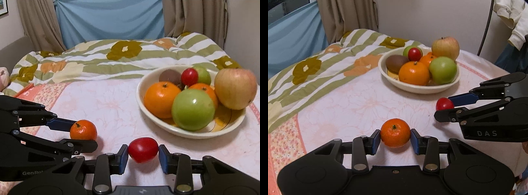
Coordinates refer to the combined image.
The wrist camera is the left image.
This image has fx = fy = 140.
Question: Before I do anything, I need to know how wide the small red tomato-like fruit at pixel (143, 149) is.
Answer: 3.1 centimeters.

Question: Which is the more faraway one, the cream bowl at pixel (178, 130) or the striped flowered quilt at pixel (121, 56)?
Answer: The striped flowered quilt.

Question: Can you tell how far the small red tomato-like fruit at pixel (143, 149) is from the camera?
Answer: 13.3 centimeters.

